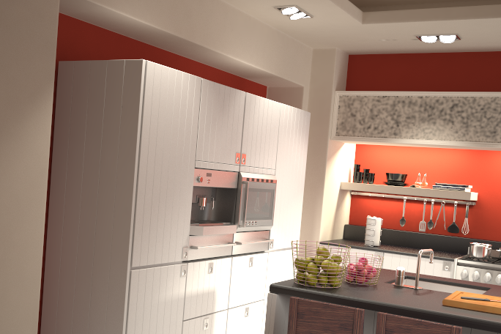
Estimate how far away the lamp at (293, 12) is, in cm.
536.8
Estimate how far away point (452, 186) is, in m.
6.67
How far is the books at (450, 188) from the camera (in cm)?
667.0
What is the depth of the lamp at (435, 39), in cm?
581.7
